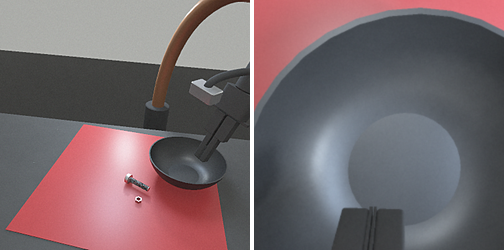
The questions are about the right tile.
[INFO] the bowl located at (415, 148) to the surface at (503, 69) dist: 74 mm
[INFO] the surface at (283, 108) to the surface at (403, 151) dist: 83 mm
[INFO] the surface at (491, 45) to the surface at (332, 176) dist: 123 mm
